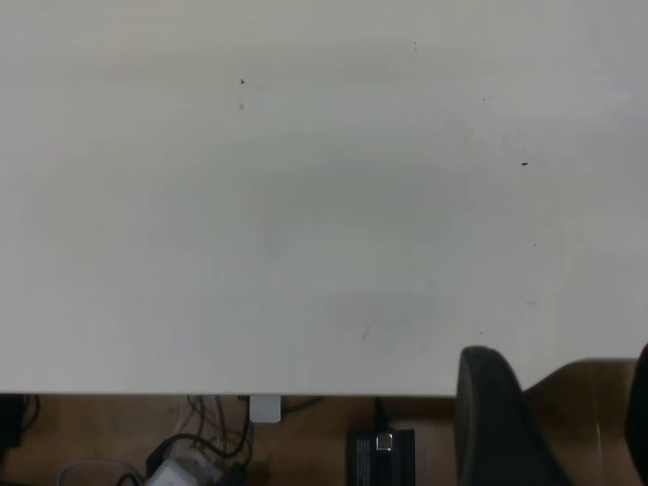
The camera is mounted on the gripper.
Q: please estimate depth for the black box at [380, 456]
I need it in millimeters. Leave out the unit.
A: 1283
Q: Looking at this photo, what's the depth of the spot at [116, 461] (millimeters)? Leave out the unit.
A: 1358
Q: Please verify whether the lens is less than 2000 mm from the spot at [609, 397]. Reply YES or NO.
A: YES
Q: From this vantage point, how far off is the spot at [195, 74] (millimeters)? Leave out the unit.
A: 470
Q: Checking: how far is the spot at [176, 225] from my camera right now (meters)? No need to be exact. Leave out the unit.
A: 0.44
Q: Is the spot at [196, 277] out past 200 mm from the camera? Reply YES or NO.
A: YES
